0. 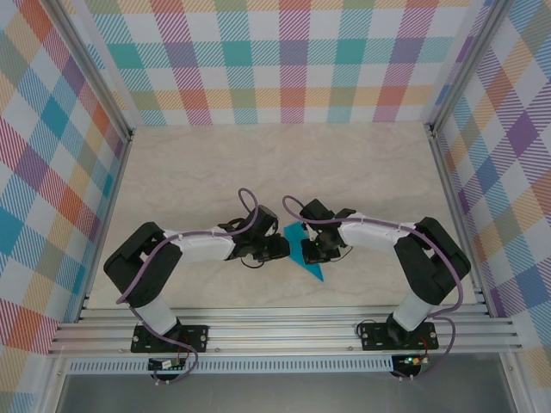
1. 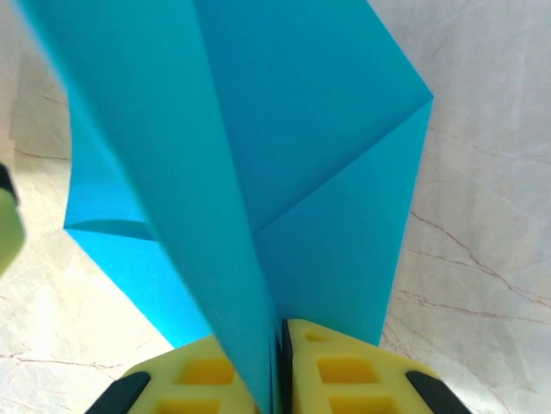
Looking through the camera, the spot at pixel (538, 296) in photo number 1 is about 7.5 cm away.
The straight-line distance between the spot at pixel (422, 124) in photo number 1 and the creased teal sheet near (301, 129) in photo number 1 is 2.4 cm.
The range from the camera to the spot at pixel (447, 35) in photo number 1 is 6.3 cm.
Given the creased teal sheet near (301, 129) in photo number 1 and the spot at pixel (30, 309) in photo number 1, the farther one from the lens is the spot at pixel (30, 309) in photo number 1.
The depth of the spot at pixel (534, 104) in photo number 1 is 6.3 cm.
